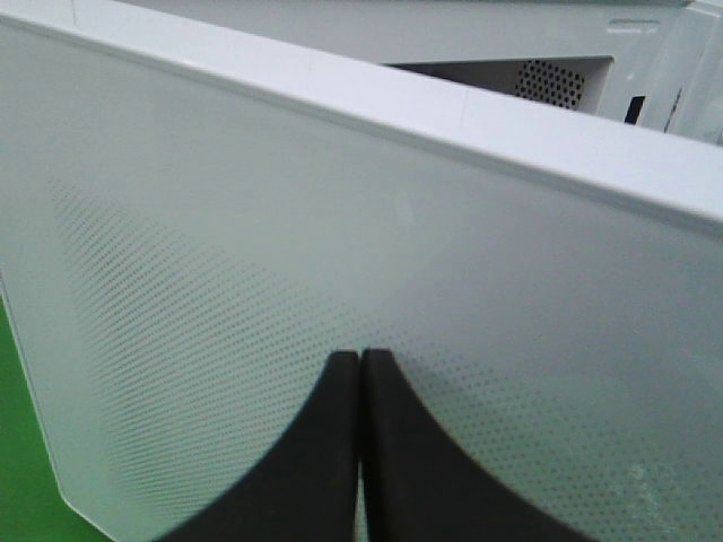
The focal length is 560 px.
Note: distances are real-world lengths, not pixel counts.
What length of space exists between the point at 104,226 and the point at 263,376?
0.06 m

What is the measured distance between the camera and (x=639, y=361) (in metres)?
0.09

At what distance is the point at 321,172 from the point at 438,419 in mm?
58

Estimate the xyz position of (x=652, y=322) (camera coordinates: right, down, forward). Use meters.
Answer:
(0.046, 0.012, 0.089)

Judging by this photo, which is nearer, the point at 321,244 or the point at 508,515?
the point at 508,515

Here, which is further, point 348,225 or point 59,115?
point 59,115

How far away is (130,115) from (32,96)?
0.04 m

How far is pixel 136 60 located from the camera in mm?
121

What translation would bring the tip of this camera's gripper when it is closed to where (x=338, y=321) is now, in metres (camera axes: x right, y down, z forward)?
(-0.005, -0.015, 0.003)

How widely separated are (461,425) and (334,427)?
4.2cm

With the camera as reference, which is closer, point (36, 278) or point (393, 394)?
point (393, 394)

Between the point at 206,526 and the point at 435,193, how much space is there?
0.06m

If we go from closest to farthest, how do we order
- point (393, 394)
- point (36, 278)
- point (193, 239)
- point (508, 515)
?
point (508, 515), point (393, 394), point (193, 239), point (36, 278)

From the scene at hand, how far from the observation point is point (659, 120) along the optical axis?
33.9cm

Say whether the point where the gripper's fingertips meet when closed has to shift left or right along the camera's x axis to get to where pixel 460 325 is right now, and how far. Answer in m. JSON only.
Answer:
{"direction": "right", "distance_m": 0.020}

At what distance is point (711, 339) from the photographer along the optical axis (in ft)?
0.28

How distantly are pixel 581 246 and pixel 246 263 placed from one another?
0.07 m

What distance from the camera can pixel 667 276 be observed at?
3.34 inches

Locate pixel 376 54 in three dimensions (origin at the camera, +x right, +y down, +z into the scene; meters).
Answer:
(0.007, -0.074, 0.216)

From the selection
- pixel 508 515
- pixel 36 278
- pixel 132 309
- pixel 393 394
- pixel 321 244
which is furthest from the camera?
pixel 36 278

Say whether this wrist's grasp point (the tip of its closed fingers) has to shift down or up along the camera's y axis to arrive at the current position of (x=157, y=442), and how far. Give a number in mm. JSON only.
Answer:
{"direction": "down", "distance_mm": 35}

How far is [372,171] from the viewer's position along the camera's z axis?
0.338 feet

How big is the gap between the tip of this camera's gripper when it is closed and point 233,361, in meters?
0.04

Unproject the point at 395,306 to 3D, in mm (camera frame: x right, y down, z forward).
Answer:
(7, 12, 114)

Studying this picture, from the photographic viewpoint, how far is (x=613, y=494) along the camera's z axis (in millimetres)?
106

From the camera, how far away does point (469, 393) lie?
4.47 inches

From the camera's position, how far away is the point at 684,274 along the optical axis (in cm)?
8.3
